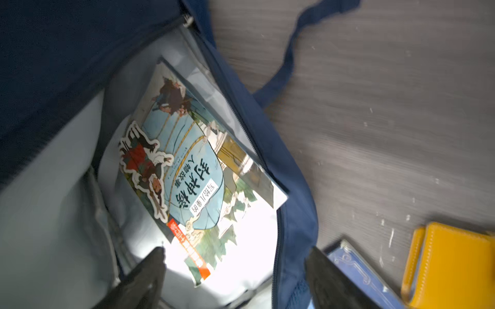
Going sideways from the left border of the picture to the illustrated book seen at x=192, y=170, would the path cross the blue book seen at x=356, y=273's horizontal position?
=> No
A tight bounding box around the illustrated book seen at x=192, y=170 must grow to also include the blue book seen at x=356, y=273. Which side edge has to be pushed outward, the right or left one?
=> Right
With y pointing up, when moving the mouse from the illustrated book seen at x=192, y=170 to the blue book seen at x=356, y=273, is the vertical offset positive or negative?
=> Negative
